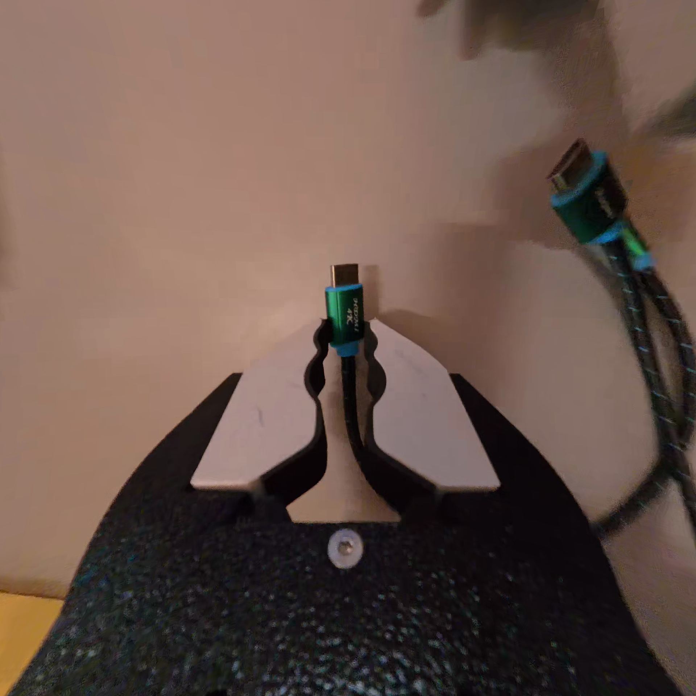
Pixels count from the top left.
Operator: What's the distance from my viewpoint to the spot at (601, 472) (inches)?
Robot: 6.9 in.
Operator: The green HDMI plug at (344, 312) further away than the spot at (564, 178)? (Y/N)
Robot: Y.
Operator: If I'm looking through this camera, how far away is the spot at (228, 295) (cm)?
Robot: 17.7 cm.
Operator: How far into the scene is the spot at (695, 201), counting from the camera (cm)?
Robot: 15.0 cm.
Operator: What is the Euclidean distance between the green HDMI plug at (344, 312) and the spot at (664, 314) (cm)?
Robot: 16.5 cm.
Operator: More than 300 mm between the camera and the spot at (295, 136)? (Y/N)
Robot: N.
